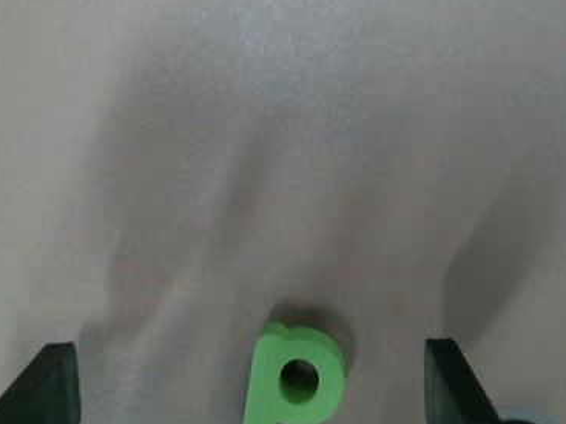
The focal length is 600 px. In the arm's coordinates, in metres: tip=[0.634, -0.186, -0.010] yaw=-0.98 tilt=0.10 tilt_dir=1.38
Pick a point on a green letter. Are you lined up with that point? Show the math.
Green letter: at (276, 401)
Spot straight below the gripper: (252, 350)
Error right in the picture ≈ 0.007 m
Error up in the picture ≈ -0.008 m
Picture right, in the arm's axes = (cos(yaw), sin(yaw)) = (cos(-0.98), sin(-0.98)) = (0.557, -0.830)
Picture up, in the arm's axes = (-sin(yaw), cos(yaw)) = (0.830, 0.557)
Move = error right · picture right + error up · picture up = 0.007 · (0.557, -0.830) + (-0.008) · (0.830, 0.557) = (-0.003, -0.010) m
Goal = tip + move = (0.634, -0.186) + (-0.003, -0.010) = (0.631, -0.196) m
Length of the move = √((-0.003)² + (-0.010)²) = 0.010 m
Lined up (within 0.02 m)? 0.010 < 0.02, so yes
